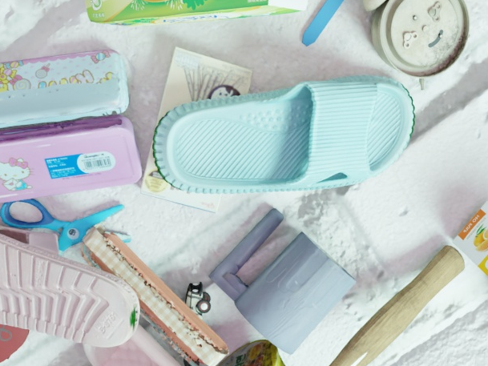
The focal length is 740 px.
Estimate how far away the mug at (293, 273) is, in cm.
77.6
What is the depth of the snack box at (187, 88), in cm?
74.5
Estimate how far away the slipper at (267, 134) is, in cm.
72.4
